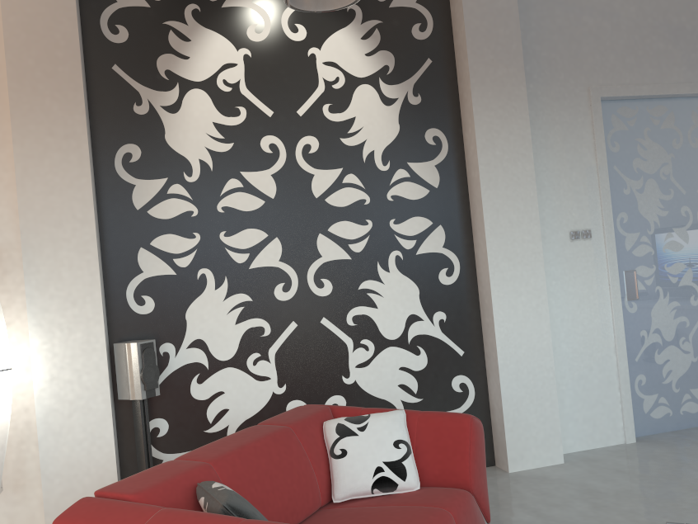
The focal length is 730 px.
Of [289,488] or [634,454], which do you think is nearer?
[289,488]

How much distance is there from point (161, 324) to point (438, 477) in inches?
78.6

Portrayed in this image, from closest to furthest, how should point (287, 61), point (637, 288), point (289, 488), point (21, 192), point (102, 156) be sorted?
point (289, 488) < point (21, 192) < point (102, 156) < point (287, 61) < point (637, 288)

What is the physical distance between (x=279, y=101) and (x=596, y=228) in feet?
7.86

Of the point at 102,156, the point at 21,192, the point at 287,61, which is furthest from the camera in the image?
the point at 287,61

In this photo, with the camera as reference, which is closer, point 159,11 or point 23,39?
point 23,39

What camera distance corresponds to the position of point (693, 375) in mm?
5442

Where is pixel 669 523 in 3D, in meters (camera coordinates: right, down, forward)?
(1.26, 1.03, 2.88)

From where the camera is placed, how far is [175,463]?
279 cm

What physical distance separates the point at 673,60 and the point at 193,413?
13.9 ft

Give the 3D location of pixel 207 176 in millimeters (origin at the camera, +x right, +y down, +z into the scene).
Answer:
(-882, -533, 4549)

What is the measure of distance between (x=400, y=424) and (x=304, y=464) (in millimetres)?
500

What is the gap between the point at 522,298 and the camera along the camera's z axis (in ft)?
15.8

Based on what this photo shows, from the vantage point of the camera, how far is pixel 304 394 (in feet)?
15.2

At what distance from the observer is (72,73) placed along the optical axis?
4.19m

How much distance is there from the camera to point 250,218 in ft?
15.1

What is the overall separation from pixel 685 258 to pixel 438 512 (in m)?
3.45

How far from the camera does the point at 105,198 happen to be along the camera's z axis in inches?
173

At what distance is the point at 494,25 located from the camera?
15.9ft

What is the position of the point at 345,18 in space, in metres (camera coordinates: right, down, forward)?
(-0.02, -1.60, 4.80)

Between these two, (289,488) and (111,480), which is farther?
(111,480)

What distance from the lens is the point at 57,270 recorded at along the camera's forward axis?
414 centimetres

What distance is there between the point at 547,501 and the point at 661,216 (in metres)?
2.44
